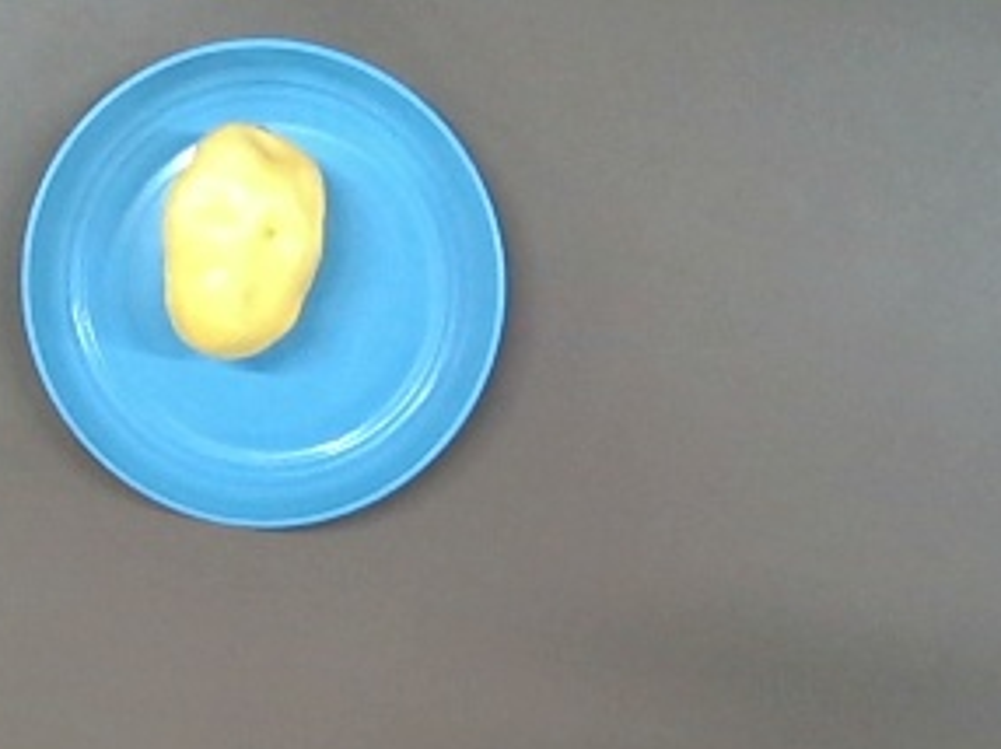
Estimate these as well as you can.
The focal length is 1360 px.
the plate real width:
203 mm
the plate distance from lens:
592 mm
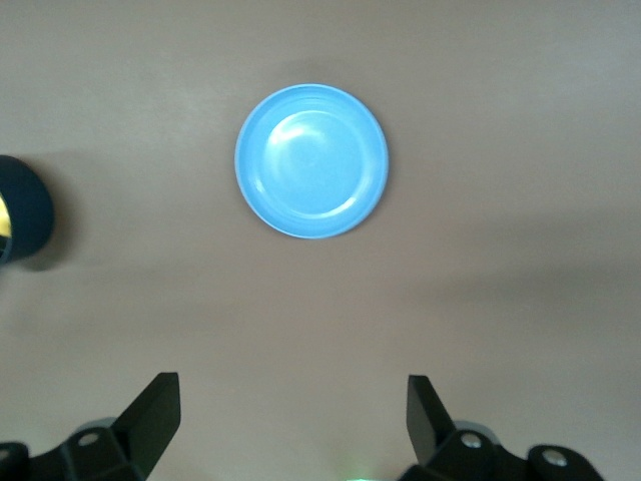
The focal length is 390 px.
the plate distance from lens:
527 mm
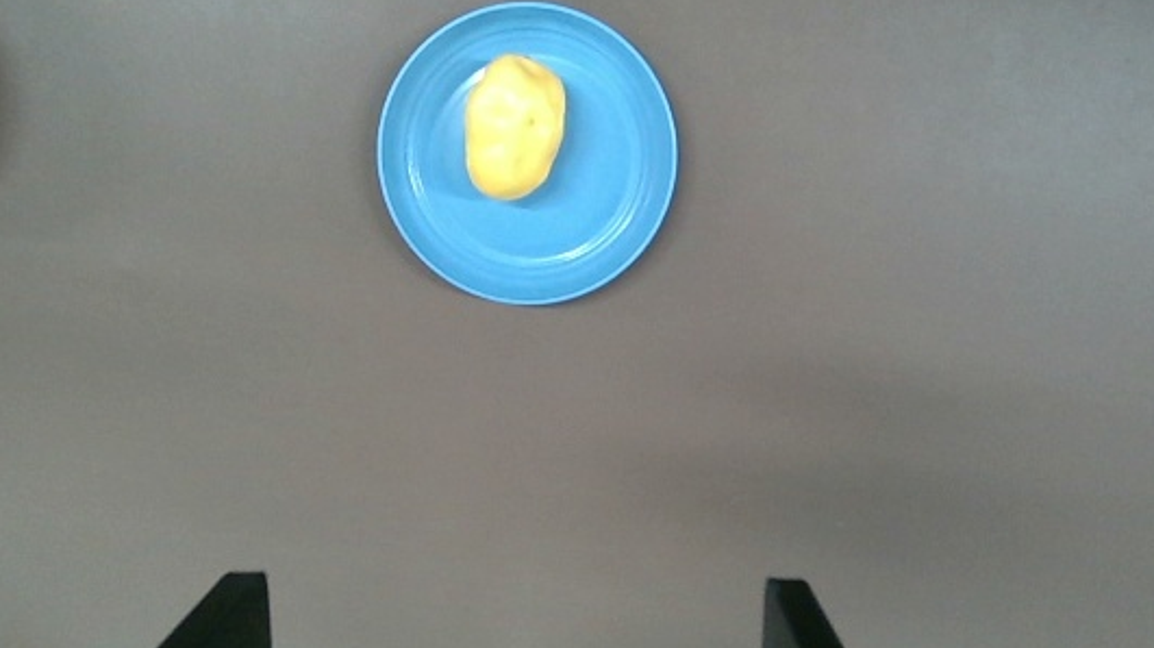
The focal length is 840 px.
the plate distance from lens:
592 mm
